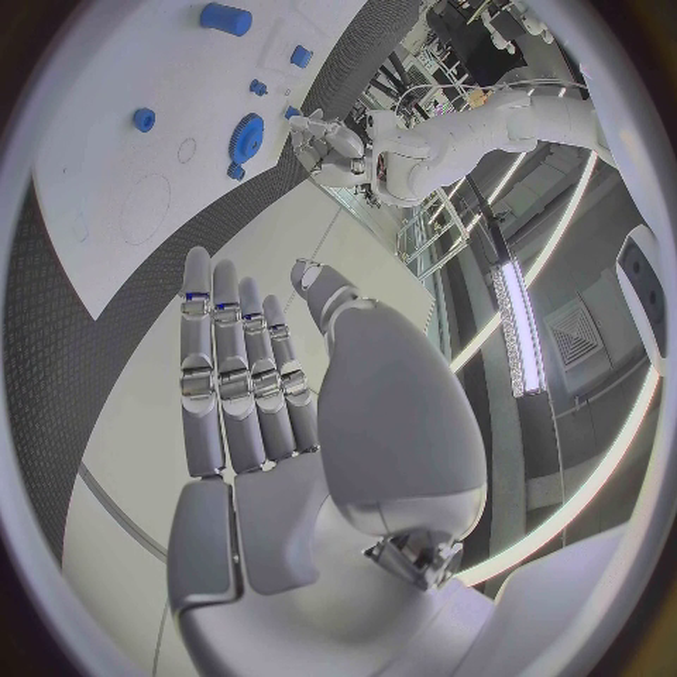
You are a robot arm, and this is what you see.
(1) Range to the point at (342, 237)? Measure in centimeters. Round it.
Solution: About 135 centimeters
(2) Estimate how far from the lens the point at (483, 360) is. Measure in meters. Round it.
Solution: About 2.18 meters
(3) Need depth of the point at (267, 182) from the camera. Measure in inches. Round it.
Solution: About 15 inches
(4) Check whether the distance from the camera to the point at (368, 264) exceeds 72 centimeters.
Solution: Yes
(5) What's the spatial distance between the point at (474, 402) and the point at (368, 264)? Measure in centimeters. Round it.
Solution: About 201 centimeters
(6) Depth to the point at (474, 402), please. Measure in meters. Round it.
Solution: About 2.00 meters
